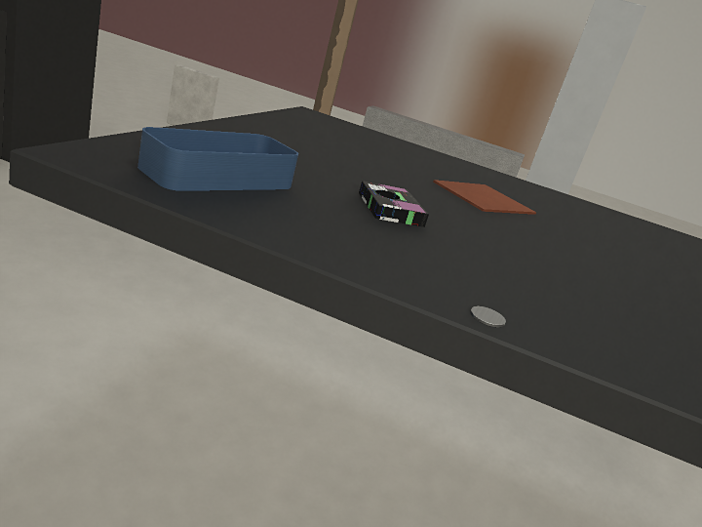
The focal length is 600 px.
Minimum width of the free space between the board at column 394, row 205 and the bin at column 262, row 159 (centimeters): 7.0cm
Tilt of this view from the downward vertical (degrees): 68 deg
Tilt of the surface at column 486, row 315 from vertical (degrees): 89 deg
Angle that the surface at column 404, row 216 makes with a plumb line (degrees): 0 deg
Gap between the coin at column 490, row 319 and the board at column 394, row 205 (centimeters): 14.9cm
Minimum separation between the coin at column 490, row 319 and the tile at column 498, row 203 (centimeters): 25.9cm
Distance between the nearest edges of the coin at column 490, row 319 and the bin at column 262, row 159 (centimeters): 21.6cm
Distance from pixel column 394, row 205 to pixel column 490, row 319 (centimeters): 17.5cm
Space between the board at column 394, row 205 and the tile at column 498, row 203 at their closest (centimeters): 10.0cm
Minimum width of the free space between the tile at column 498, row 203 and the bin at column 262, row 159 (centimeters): 21.7cm
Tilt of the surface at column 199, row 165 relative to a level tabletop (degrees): 90 deg
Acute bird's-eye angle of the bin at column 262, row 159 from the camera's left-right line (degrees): 43 deg
